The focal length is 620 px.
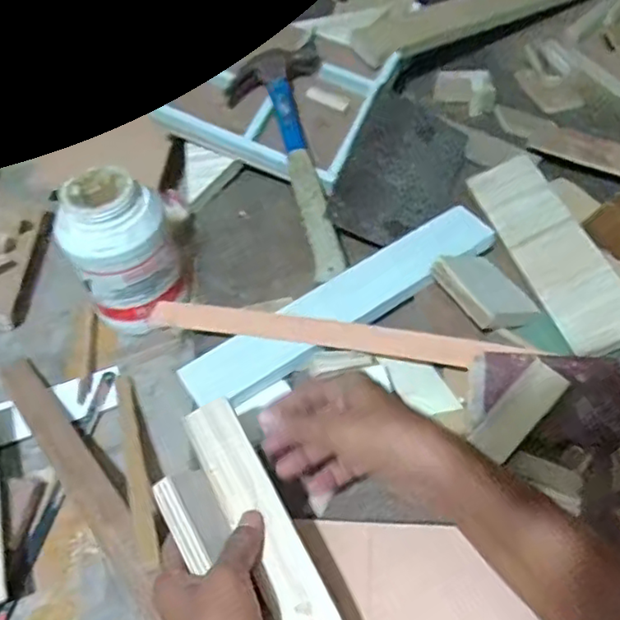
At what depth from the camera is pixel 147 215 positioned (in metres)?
0.554

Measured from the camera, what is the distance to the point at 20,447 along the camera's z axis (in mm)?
563

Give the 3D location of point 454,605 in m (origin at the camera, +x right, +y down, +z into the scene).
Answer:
(0.092, 0.187, 0.391)

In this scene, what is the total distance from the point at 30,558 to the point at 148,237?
0.285 m

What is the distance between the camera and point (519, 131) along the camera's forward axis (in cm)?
71.9

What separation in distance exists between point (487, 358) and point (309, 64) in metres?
0.425

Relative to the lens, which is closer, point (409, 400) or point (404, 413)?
point (404, 413)

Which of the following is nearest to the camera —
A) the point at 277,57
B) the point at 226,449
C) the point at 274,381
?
the point at 226,449

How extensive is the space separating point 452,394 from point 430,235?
15.5cm

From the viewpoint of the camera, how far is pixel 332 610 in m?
0.349

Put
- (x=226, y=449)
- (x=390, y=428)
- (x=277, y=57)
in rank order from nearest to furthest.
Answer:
(x=390, y=428) → (x=226, y=449) → (x=277, y=57)

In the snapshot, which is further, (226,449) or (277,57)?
(277,57)

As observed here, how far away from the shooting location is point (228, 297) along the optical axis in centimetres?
60.1

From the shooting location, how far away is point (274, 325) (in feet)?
1.747

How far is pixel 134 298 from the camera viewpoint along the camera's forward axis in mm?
582

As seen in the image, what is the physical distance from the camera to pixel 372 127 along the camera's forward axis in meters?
0.667

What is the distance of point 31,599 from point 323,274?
36.2cm

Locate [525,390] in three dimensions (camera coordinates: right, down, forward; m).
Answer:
(0.155, 0.058, 0.443)

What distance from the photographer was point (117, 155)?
73.5cm

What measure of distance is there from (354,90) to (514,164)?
0.652 ft

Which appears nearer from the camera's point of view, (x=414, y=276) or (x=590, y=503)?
(x=590, y=503)

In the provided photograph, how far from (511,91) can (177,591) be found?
0.706m

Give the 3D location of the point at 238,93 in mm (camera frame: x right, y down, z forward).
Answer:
(-79, -241, 685)
